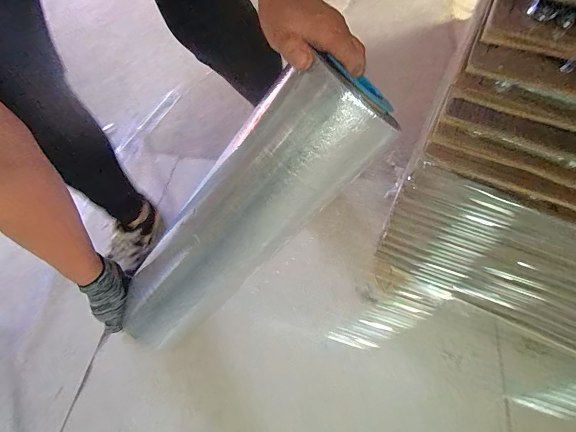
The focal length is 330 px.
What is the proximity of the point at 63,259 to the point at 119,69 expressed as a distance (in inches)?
36.86

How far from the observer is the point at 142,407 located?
2.047 feet

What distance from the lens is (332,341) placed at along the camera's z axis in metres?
0.713

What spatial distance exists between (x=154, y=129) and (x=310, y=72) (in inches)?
32.23

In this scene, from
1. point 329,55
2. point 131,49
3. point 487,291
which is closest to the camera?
point 329,55

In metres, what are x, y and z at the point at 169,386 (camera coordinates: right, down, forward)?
(-0.230, 0.330, 0.639)

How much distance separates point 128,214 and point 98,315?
280 mm

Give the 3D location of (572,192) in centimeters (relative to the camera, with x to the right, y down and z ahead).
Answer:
(30.5, -2.5, 35.4)

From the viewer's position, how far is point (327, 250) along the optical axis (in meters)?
0.777

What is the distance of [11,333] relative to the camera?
2.290 ft

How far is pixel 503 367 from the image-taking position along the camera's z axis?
2.237 feet

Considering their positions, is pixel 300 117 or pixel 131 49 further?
pixel 131 49

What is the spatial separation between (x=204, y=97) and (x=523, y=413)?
116.2 cm

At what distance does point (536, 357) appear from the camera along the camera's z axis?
0.659m

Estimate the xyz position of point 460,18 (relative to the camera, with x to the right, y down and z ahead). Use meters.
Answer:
(0.674, -0.770, 1.291)

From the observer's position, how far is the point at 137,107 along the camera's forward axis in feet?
3.411

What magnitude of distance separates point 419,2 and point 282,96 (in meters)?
1.500

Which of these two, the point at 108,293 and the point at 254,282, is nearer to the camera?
the point at 108,293

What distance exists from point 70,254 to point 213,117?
28.99 inches

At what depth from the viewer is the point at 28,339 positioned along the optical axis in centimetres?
68.9

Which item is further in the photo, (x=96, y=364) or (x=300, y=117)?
(x=96, y=364)

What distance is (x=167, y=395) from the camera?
0.631 meters

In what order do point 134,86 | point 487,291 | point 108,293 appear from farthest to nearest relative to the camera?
point 134,86
point 487,291
point 108,293
